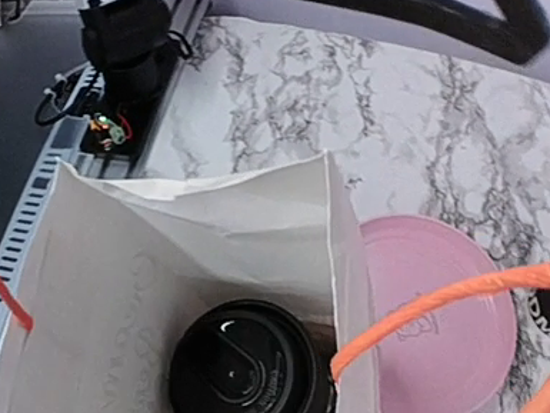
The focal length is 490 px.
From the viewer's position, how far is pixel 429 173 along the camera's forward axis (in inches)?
20.93

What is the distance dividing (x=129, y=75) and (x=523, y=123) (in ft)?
1.616

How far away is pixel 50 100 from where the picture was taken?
0.552 m

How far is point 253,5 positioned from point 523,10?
637 millimetres

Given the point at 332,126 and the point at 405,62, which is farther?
the point at 405,62

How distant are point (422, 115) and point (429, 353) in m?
0.296

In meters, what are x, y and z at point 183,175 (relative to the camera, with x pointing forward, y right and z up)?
(0.505, -0.094, 0.033)

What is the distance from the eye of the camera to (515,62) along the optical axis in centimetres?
13.2

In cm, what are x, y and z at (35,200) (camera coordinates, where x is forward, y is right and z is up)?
(47.7, -25.2, 0.9)

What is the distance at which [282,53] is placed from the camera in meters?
0.621

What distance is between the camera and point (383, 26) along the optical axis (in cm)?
67.2

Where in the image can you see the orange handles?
(500, 282)

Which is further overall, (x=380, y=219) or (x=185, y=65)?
(x=185, y=65)

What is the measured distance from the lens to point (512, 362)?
42.1cm

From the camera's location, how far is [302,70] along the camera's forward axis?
1.986 ft

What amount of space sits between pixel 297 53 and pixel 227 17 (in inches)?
4.75

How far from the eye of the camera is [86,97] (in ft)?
1.810

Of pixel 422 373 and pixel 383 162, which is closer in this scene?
pixel 422 373
